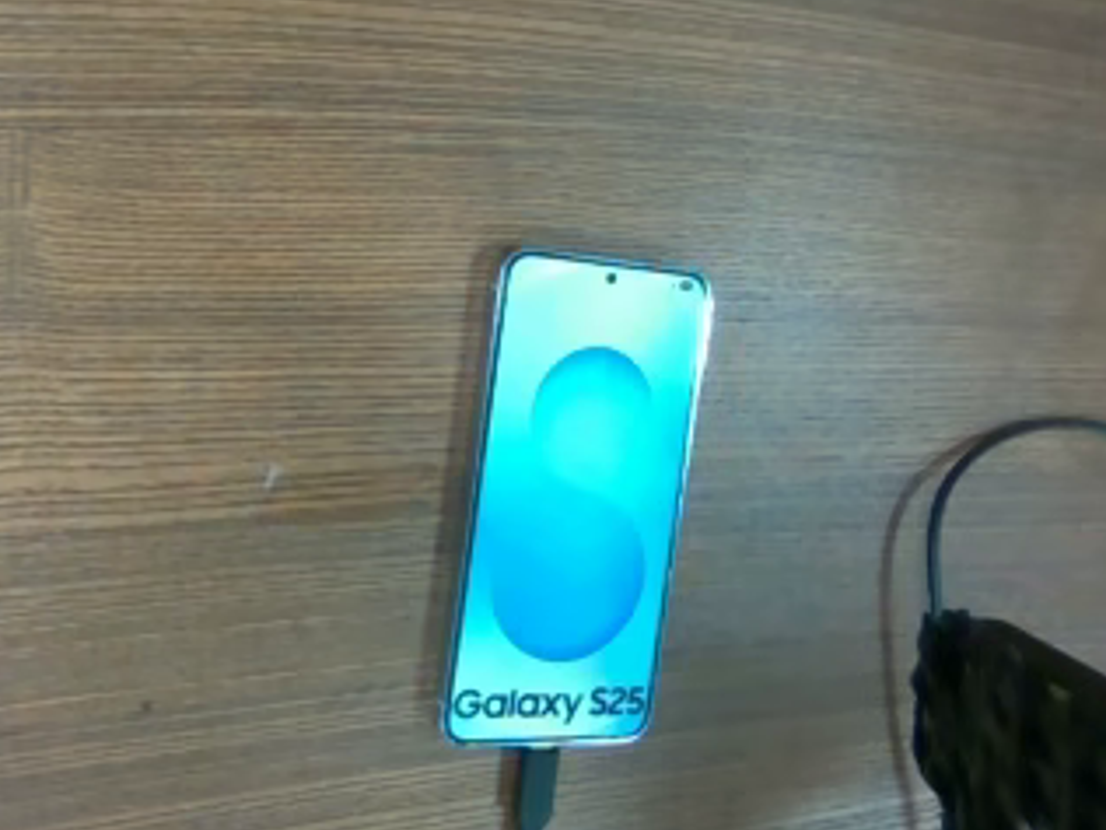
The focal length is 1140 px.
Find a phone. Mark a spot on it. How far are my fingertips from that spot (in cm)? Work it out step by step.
Where the fingertips would meet: pixel (400, 671), depth ~ 9.5 cm
Phone: pixel (600, 320), depth ~ 33.5 cm
Ahead = object depth - fingertip depth = 33.5 - 9.5 = 24.0 cm
Right of the fingertips ~ 5.6 cm
Down from the fingertips ~ -1.9 cm
Straight-line distance = sqrt(ahead**2 + right**2 + down**2) = sqrt(24.0**2 + 5.6**2 + (-1.9)**2) = 24.7 cm
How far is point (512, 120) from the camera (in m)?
0.331
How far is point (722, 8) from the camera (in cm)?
35.3
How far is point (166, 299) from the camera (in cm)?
30.0
